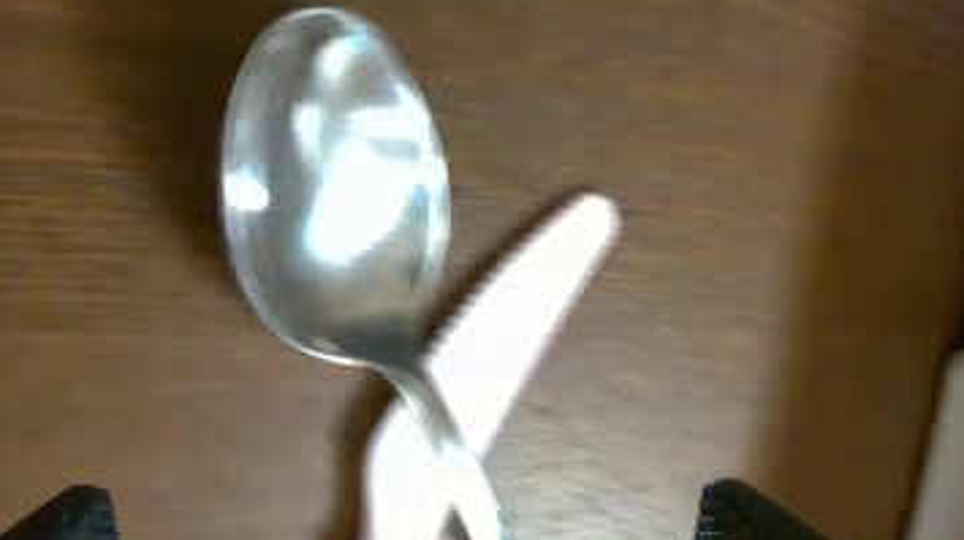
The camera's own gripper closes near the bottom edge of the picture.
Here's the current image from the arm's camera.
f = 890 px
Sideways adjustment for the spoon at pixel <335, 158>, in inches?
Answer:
Roughly 0.4 in to the left.
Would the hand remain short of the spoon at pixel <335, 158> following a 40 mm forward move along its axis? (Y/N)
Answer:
Y
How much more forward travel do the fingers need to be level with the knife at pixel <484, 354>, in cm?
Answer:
Still 7.2 cm.
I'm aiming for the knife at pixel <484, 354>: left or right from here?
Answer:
The answer is right.
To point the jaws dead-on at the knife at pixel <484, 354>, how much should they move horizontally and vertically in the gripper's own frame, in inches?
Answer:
It's 0.6 in to the right and 1.1 in down.
